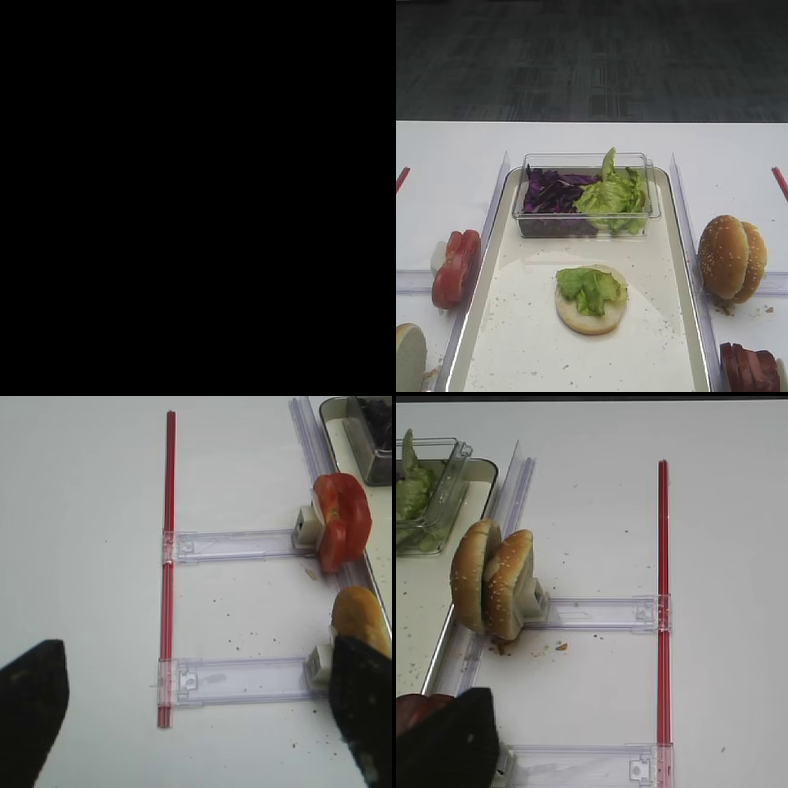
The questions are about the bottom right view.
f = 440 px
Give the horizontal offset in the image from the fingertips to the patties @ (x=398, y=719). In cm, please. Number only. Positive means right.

-15.5

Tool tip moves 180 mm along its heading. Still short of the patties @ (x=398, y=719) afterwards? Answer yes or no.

no

